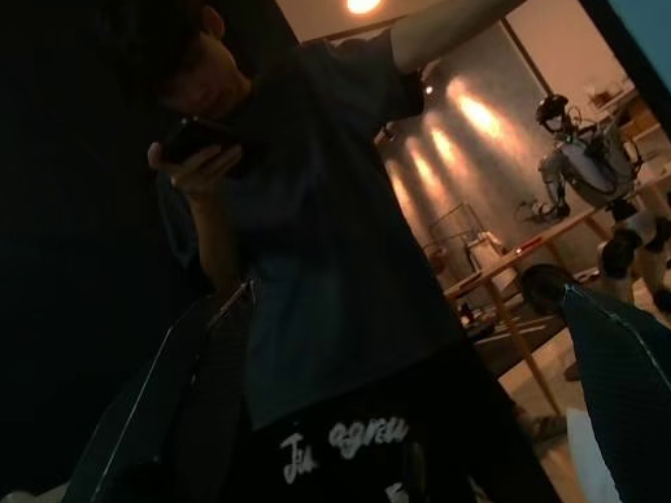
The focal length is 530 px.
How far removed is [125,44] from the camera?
0.763 metres

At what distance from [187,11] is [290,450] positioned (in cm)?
70.3

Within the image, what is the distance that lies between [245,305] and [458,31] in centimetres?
72.0

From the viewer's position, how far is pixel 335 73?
0.859 meters

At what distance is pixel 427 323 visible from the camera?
2.934 ft

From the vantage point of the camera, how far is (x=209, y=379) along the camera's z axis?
8.3cm

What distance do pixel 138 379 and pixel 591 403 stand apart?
3.12 inches

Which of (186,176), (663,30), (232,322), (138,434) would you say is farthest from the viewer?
(186,176)

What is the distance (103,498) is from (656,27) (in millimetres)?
555

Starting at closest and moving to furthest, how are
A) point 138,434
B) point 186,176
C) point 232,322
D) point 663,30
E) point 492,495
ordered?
1. point 138,434
2. point 232,322
3. point 663,30
4. point 186,176
5. point 492,495

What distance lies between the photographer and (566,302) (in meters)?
0.114

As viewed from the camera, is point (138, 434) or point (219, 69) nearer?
point (138, 434)

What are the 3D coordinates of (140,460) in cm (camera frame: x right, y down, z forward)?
(-2.4, 2.6, 6.7)

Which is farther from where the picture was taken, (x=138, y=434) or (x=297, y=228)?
(x=297, y=228)

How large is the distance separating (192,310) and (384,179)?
2.763ft

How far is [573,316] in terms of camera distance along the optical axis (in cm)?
10.7

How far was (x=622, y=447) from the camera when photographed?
0.084 metres

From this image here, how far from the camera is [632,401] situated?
8.1 centimetres

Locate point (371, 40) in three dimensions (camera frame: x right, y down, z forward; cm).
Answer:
(6.0, -34.4, 83.6)

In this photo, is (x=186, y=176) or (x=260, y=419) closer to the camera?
(x=186, y=176)

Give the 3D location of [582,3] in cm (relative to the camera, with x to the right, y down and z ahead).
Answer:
(24.7, -24.9, 49.8)

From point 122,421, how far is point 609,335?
0.079 metres

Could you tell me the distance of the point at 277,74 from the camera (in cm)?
89.7
